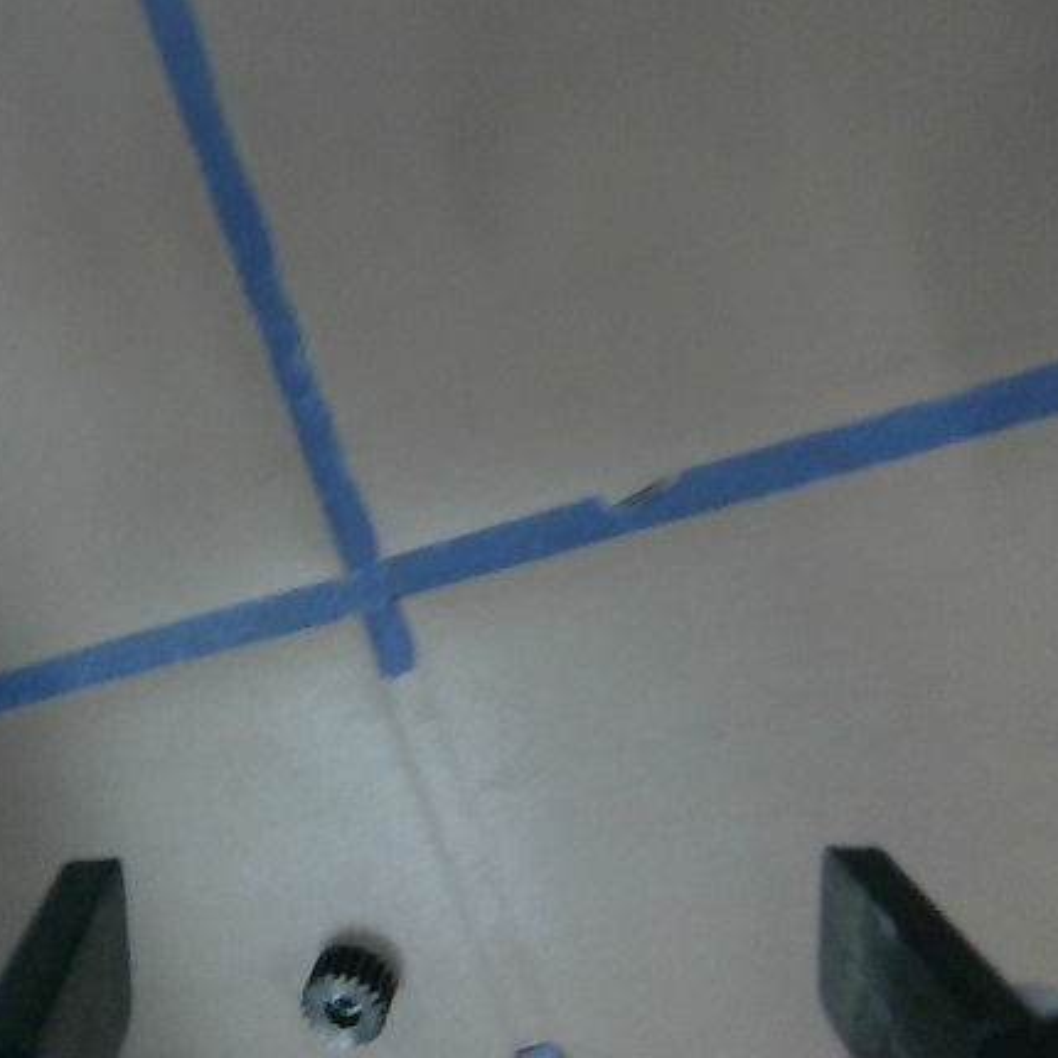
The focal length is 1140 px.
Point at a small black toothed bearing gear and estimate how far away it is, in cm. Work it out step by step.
Position in the image: (345, 997)
Edge pixels: (308, 978), (388, 1017)
Span in the image = √((388 − 308)² + (1017 − 978)²) = 89 px
Actual span ≈ 2.2 cm
Depth = focal length × actual span / span in the image = 1140 × 2.2 / 89 = 28.2 cm
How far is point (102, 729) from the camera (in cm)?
28.7
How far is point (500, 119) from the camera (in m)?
0.228
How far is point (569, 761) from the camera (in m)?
0.261
